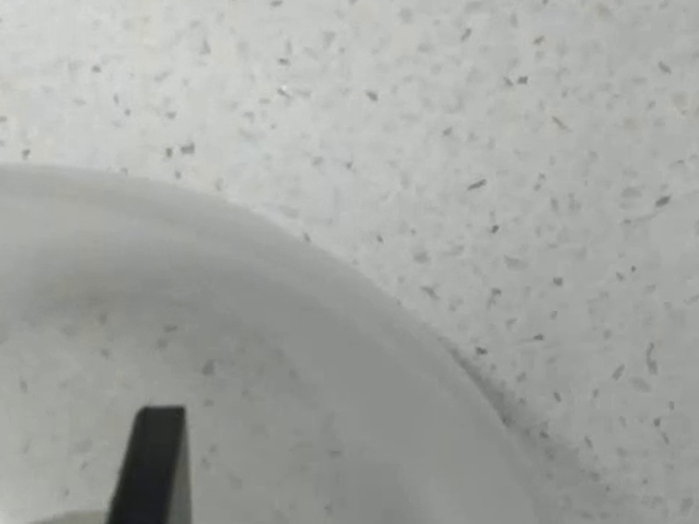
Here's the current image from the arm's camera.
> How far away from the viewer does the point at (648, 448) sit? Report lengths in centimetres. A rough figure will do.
I'd estimate 26cm.
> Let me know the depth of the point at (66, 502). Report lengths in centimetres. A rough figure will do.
Roughly 26cm.
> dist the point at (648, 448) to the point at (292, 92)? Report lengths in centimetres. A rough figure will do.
roughly 12cm
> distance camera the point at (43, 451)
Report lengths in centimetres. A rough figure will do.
Roughly 26cm from the viewpoint.
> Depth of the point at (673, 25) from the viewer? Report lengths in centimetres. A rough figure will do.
The point at (673, 25) sits about 23cm away.
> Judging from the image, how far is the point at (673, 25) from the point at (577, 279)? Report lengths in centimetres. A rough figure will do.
Best guess: 6cm.
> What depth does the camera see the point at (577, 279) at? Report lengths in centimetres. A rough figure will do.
It's 24cm away.
